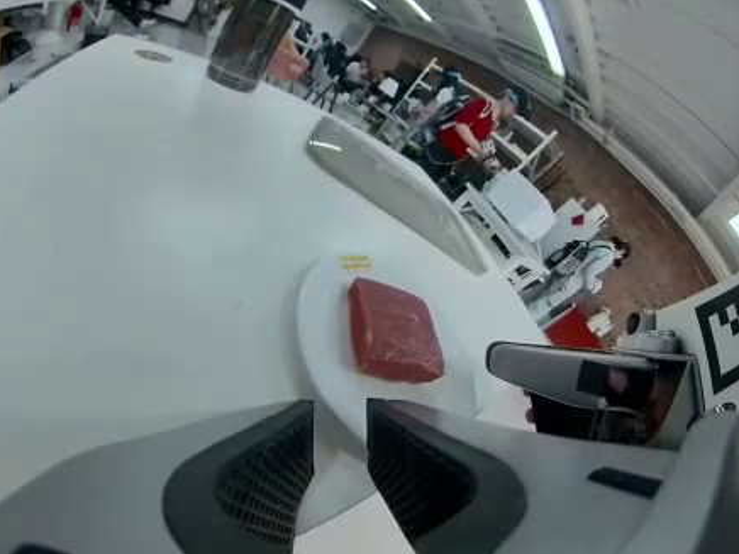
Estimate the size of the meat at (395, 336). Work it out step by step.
True size: about 6.4 cm
Opposite edges: (390, 286), (400, 381)
Size in the image = sqrt((400 - 390)^2 + (381 - 286)^2) = 96 px
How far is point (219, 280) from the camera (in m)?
0.132
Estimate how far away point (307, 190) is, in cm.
24.8
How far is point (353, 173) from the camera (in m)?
0.344
